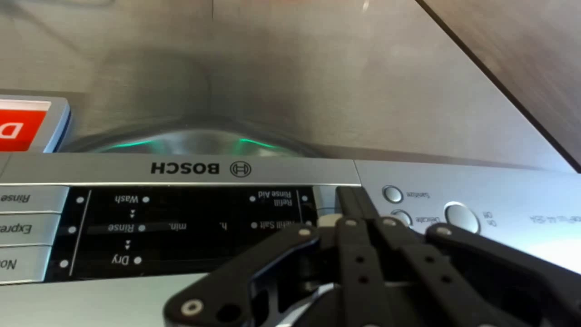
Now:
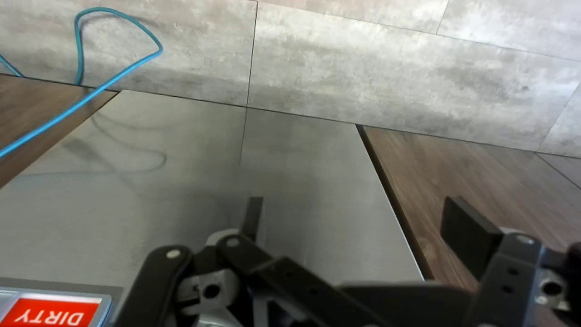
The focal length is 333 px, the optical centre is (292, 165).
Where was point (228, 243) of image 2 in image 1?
on the gripper
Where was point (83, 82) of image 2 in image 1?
out of view
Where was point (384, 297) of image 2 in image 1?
on the gripper
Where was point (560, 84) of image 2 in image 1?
out of view
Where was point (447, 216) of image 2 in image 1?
on the gripper
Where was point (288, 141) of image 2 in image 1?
out of view
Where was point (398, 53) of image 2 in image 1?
out of view
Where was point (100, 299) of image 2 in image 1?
[47, 104]
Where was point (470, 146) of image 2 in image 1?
out of view
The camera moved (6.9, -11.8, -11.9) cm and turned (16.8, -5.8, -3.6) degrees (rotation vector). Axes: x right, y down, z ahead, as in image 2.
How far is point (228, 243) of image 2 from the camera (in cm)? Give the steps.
Same point in image 1: it moves with the camera, so can't triangulate
Depth by eye ≈ 11.3 cm
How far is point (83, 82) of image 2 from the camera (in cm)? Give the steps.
Same point in image 1: out of view, so can't triangulate
Depth by eye ≈ 89.9 cm
